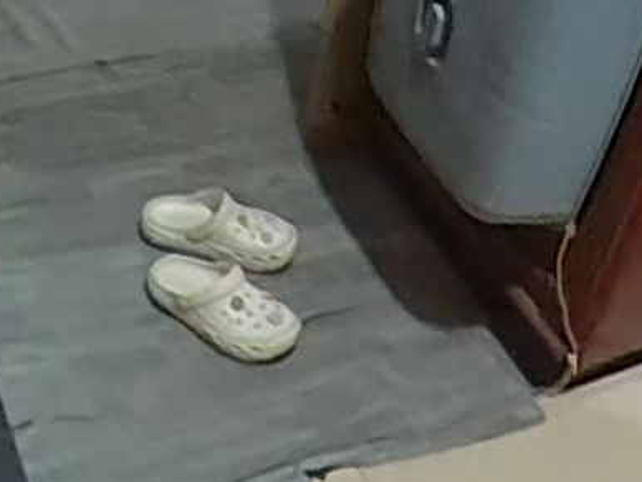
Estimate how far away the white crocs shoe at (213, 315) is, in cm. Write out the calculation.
Edge pixels: (157, 259), (287, 353)
Actual size parallel to the image plane ≈ 24.2 cm
Size in the image = sqrt((287 - 157)^2 + (353 - 259)^2) = 160 px
Focal length ≈ 1120 px
Distance = focal length * actual size / size in the image = 1120 * 24.2 / 160 = 169.4 cm
